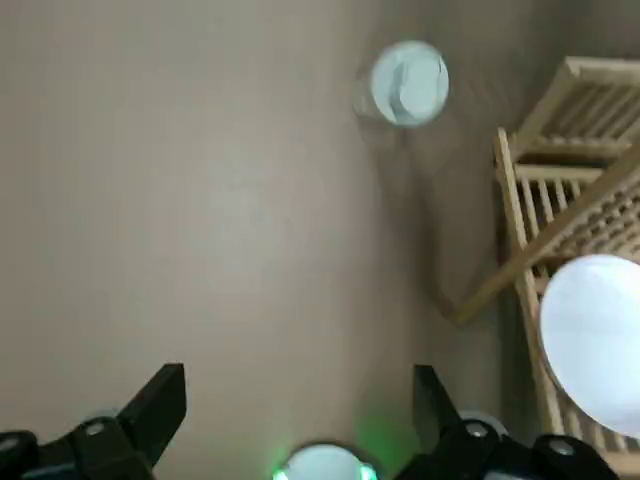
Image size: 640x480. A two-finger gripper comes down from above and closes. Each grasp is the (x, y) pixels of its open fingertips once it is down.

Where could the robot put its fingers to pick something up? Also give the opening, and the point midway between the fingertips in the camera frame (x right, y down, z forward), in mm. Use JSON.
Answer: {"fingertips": [[396, 33], [412, 137]], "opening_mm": 81, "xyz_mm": [67, -127, 310]}

